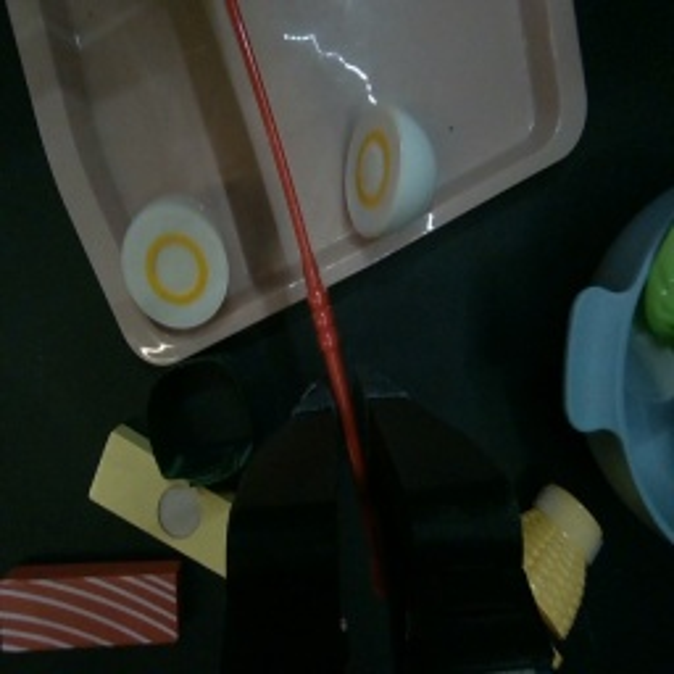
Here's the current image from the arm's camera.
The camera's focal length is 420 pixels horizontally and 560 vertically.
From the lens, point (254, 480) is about 7.9 cm away.
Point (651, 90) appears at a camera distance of 20.5 cm.
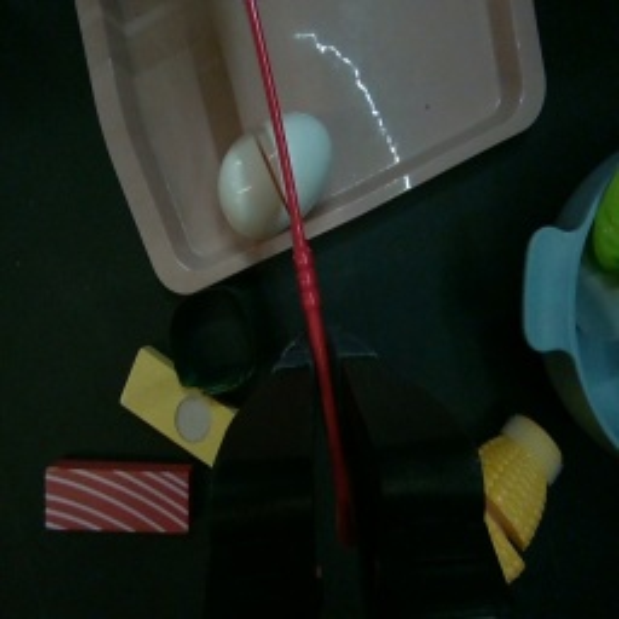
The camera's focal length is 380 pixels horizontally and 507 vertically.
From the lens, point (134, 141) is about 20.8 cm away.
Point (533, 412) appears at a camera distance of 21.8 cm.
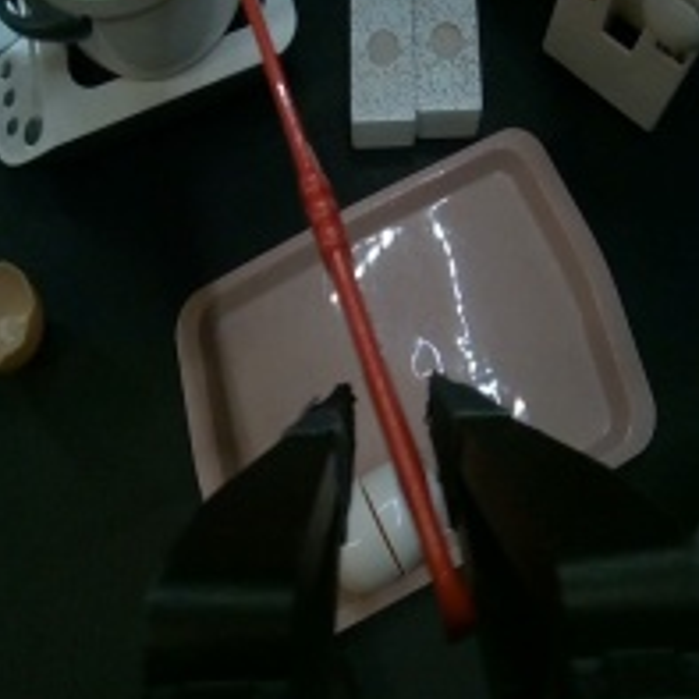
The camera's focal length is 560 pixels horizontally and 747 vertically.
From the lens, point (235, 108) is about 37.1 cm away.
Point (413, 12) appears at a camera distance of 34.7 cm.
